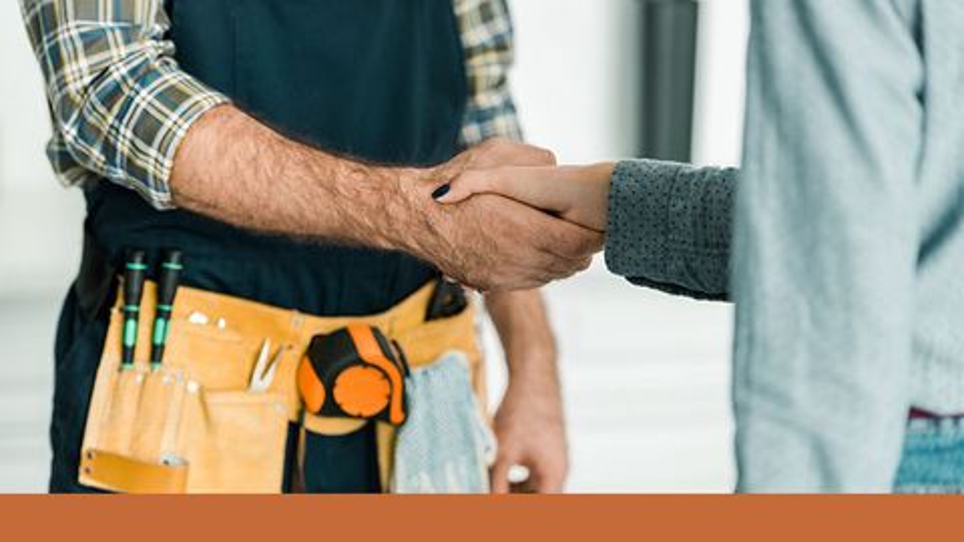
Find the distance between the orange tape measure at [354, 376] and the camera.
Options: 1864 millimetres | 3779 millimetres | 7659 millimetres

1864 millimetres

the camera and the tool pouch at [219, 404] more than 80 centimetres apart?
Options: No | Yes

Yes

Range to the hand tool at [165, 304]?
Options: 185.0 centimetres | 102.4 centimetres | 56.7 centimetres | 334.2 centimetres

185.0 centimetres

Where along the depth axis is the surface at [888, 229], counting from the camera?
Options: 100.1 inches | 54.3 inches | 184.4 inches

54.3 inches

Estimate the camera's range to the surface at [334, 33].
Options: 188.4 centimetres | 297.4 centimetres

188.4 centimetres

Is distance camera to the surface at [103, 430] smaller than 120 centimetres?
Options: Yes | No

No

